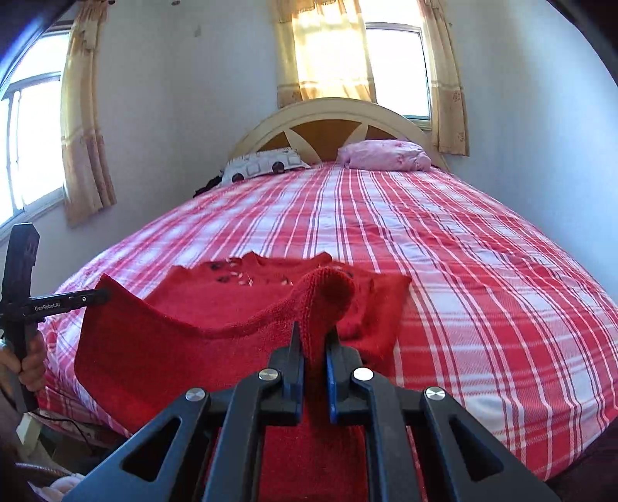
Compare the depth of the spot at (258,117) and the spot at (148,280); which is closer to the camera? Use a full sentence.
Of the two, the spot at (258,117) and the spot at (148,280), the one nearest the camera is the spot at (148,280).
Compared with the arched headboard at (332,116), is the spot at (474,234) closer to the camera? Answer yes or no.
yes
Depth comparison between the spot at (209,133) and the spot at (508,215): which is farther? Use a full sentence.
In terms of distance to the camera, between the spot at (209,133) and the spot at (508,215) the larger belongs to the spot at (209,133).
